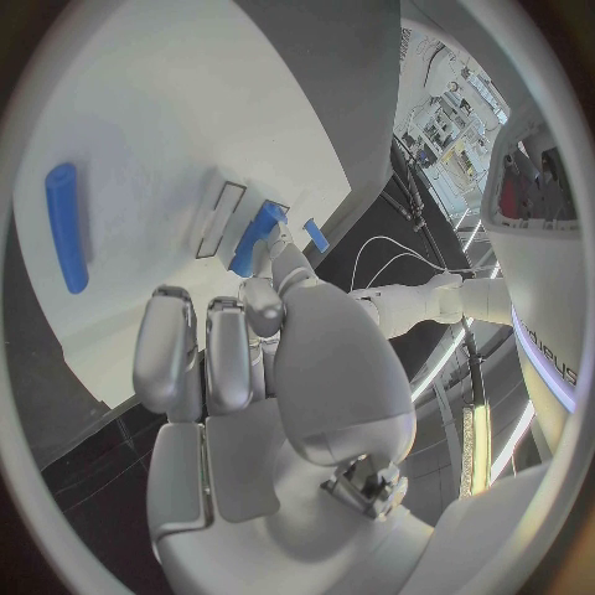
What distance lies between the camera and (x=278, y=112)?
83 mm

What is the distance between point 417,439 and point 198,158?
3648 millimetres

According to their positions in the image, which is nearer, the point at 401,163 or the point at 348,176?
the point at 348,176

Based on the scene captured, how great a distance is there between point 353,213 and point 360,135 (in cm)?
31.7

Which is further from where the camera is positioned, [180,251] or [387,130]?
[387,130]

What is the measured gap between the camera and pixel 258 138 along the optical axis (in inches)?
3.52

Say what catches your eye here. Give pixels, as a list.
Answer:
- long blue bar [68,226]

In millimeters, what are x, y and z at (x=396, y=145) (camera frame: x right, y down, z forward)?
(351, -408, 411)

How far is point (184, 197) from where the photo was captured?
8.3cm

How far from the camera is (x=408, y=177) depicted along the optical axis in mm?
460

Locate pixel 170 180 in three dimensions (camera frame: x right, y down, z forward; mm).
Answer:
(-65, -50, 68)

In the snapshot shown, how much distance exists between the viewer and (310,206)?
222 millimetres

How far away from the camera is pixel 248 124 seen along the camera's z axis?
77mm

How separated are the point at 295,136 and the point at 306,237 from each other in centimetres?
19.7

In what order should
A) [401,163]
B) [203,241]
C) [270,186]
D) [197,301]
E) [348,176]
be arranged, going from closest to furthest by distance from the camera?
1. [203,241]
2. [270,186]
3. [197,301]
4. [348,176]
5. [401,163]

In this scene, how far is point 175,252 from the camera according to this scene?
10.7 cm

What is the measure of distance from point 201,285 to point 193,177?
10.7cm

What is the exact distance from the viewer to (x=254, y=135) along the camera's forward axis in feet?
0.284
